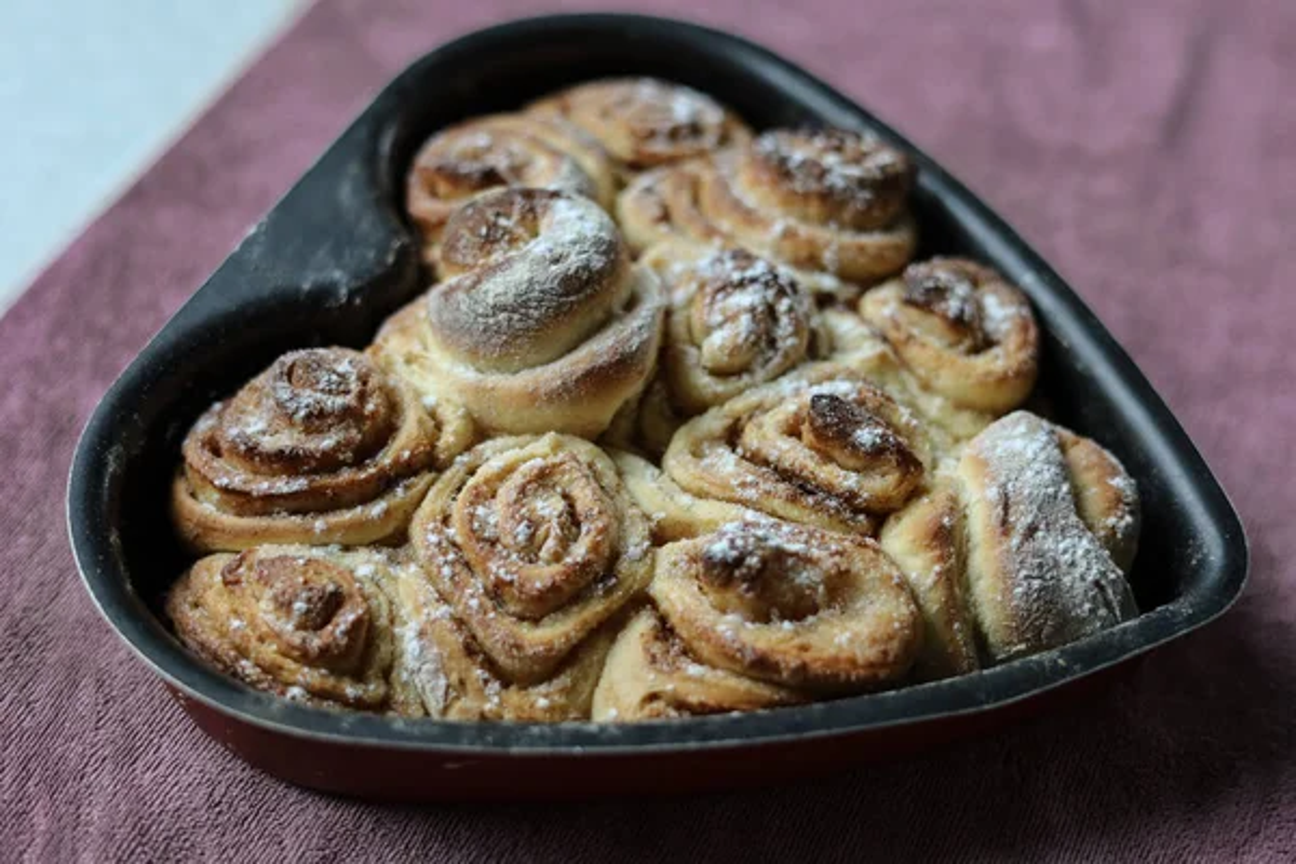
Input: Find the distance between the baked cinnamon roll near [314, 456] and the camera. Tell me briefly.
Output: Maybe 0.431 m.
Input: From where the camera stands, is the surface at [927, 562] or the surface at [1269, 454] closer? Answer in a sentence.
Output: The surface at [927, 562] is nearer the lens.
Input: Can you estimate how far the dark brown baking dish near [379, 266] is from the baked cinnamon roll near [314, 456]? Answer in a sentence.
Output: It's about 0.071 m.
